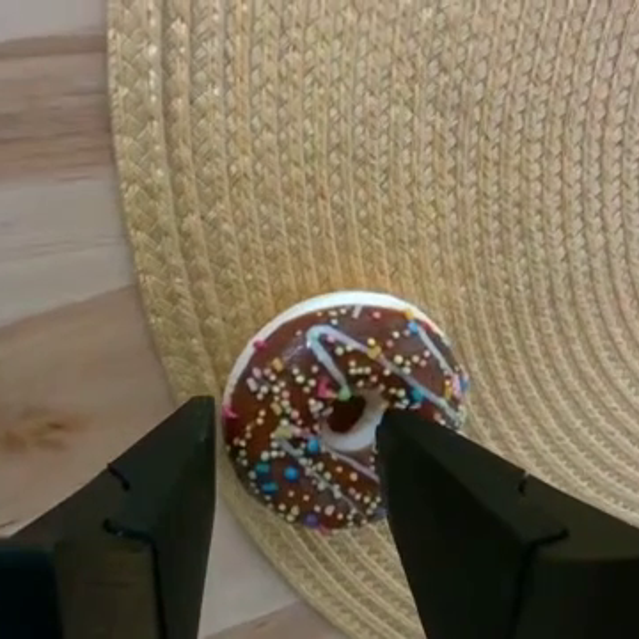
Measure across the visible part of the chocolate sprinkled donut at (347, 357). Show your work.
Real span ≈ 4.5 cm
Opposite edges: (257, 497), (418, 311)
Span in pixels = √((418 - 257)² + (497 - 311)²) = 246 px
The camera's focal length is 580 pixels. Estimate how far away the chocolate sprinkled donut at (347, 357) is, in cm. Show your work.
Distance = focal length × real span / span in pixels = 580 × 4.5 / 246 = 10.6 cm
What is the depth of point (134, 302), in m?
0.107
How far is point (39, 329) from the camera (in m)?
0.103
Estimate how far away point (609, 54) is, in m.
0.118
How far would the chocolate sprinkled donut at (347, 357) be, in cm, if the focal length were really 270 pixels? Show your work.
Distance = focal length × real span / span in pixels = 270 × 4.5 / 246 = 4.9 cm
